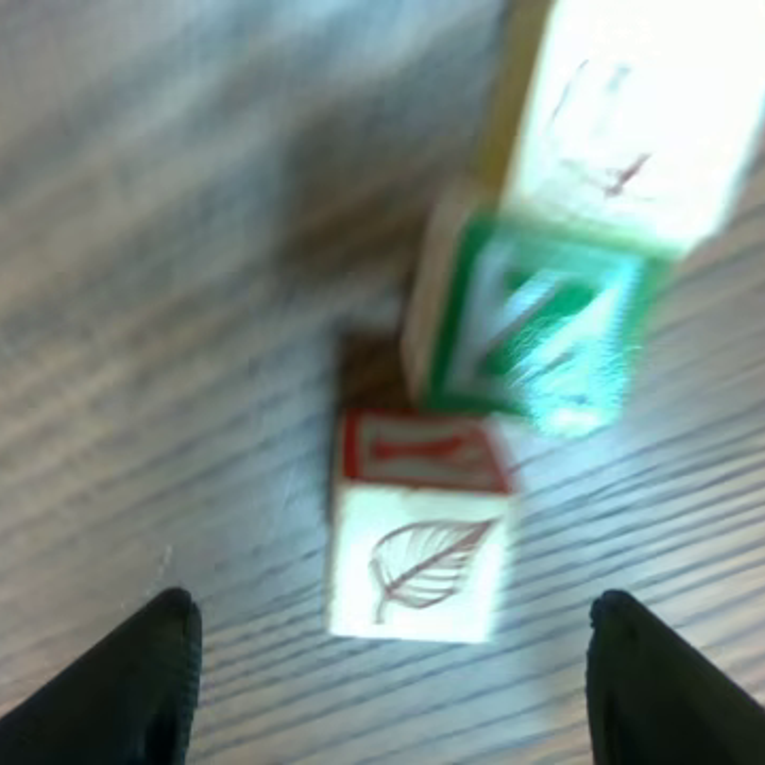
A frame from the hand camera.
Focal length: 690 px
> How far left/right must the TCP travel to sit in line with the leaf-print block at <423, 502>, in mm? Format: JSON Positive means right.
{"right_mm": 7}
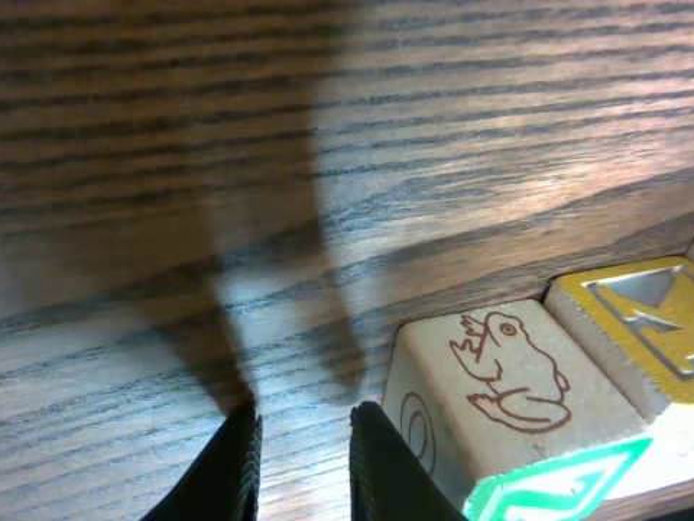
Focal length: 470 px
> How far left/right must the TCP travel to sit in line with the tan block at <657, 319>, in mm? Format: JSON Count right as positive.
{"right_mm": 64}
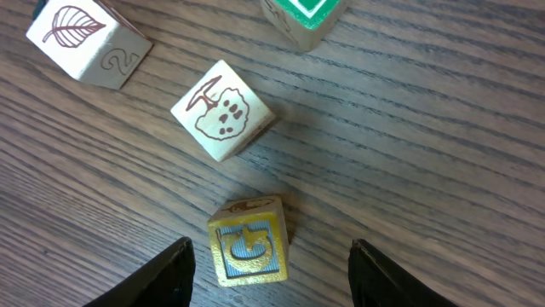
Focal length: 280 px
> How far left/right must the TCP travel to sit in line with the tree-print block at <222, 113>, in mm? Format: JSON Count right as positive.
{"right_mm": -19}
